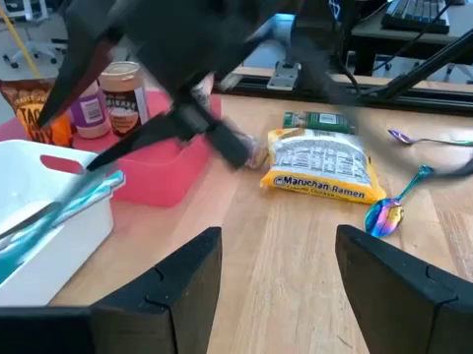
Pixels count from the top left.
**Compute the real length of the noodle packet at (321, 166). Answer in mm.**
Approximately 130 mm

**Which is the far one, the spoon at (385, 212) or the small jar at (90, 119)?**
The small jar

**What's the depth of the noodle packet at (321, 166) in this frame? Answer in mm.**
Approximately 376 mm

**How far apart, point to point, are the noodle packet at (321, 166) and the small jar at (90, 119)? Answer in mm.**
Approximately 352 mm

